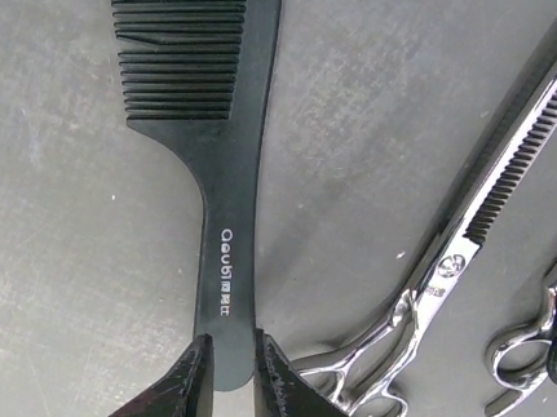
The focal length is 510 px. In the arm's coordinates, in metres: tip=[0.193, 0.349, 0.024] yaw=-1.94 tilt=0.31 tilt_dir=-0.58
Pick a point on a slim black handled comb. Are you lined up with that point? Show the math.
Slim black handled comb: at (197, 21)
Going straight down, the gripper lands at: (232, 324)
Gap right in the image ≈ -0.008 m
Gap up in the image ≈ 0.085 m
Image right, in the arm's axes = (cos(yaw), sin(yaw)) = (cos(-1.94), sin(-1.94)) = (-0.361, -0.933)
Image up, in the arm's axes = (-sin(yaw), cos(yaw)) = (0.933, -0.361)
Move = gap right × image right + gap up × image up = -0.008 × (-0.361, -0.933) + 0.085 × (0.933, -0.361) = (0.082, -0.023) m
New position = tip + move = (0.193, 0.349) + (0.082, -0.023) = (0.275, 0.326) m
Distance to move = √(0.082² + (-0.023)²) = 0.085 m
Lined up (within 0.02 m)? 0.085 ≥ 0.02, so no
